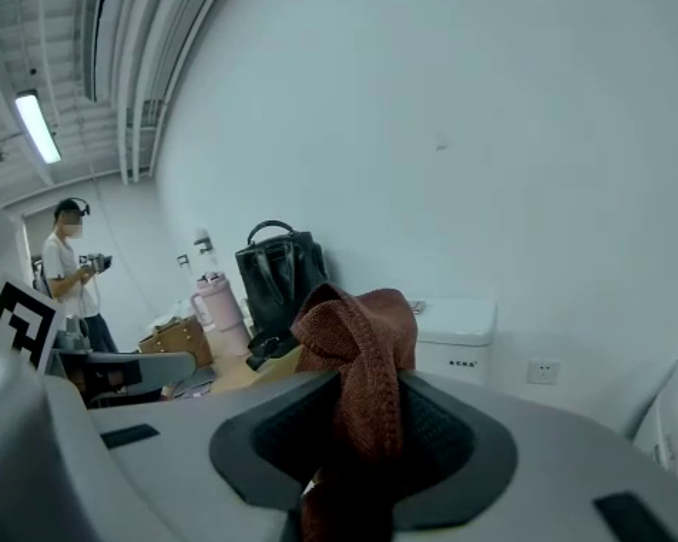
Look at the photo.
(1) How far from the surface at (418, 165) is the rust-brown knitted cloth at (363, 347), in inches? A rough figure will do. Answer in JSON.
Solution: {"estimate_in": 20}
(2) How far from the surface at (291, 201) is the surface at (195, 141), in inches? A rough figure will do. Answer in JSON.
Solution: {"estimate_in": 49}
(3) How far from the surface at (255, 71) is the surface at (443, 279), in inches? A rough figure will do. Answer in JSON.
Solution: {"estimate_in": 44}
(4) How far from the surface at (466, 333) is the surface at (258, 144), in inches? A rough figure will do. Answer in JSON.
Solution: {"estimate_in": 40}
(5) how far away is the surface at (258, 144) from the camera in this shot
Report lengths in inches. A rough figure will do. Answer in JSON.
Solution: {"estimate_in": 33}
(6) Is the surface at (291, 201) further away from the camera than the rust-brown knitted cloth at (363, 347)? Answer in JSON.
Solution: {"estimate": true}
